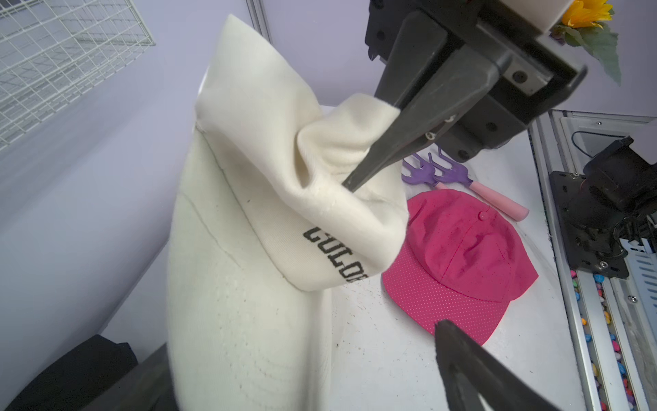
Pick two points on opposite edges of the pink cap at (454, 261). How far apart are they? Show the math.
Real size ≈ 23.4 cm
Endpoints: (410, 316), (496, 210)
Apparent size = sqrt((496 - 410)^2 + (316 - 210)^2) = 136 px
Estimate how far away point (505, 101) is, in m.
0.120
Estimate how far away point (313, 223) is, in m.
0.099
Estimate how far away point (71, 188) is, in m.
0.352
